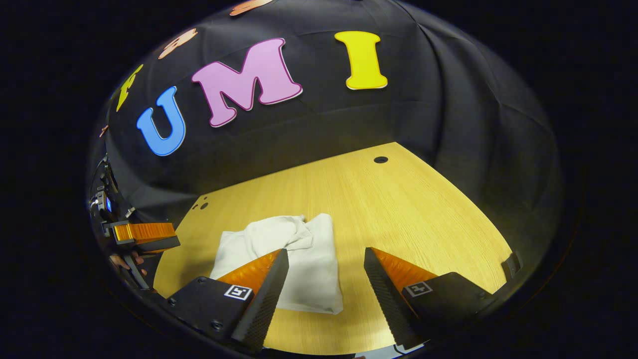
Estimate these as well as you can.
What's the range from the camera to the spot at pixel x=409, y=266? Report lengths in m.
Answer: 0.095 m
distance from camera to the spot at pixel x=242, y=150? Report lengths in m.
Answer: 0.597 m
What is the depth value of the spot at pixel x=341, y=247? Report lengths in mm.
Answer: 311 mm
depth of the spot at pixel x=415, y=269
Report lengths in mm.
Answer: 90 mm
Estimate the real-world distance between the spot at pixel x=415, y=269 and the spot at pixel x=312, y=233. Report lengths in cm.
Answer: 25.7 cm
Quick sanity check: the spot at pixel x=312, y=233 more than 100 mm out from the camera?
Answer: Yes
